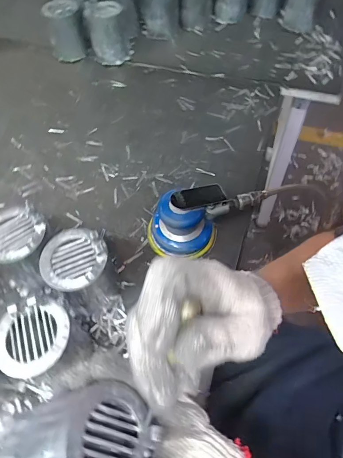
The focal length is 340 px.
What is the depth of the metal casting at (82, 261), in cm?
49.3
